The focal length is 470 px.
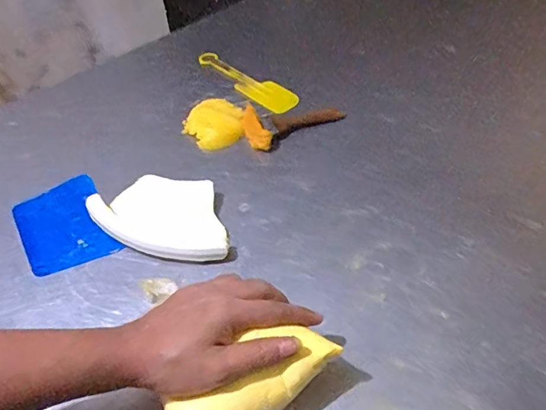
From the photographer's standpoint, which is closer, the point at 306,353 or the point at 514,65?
the point at 306,353

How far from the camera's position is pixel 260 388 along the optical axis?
0.340 meters

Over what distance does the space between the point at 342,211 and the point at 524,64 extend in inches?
12.12

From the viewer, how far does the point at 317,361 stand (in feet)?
1.143

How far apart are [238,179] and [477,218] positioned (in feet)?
0.876

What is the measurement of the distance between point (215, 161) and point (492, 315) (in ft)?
1.159

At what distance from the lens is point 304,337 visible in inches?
14.12

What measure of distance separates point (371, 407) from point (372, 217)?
20.4 cm

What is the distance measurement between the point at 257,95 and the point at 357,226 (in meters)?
0.252

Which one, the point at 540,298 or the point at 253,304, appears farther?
the point at 540,298

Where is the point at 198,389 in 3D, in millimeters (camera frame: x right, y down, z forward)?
(-51, 126, 322)

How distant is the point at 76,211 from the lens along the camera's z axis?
0.514 metres

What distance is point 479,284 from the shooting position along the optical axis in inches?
17.55

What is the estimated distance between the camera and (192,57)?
0.733 m

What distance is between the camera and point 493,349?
0.399 metres

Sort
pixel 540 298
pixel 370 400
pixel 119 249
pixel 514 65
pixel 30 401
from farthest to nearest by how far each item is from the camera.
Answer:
pixel 514 65
pixel 119 249
pixel 540 298
pixel 370 400
pixel 30 401

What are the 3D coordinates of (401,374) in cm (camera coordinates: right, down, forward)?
(10.5, 13.9, 38.6)

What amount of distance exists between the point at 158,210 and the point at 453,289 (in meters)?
0.311

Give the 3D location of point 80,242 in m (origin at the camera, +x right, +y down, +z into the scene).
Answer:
(-0.202, 0.039, 0.498)

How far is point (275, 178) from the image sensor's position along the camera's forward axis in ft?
1.832

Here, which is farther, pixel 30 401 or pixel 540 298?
pixel 540 298

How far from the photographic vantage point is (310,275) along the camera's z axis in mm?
460

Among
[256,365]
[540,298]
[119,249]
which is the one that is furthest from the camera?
[119,249]
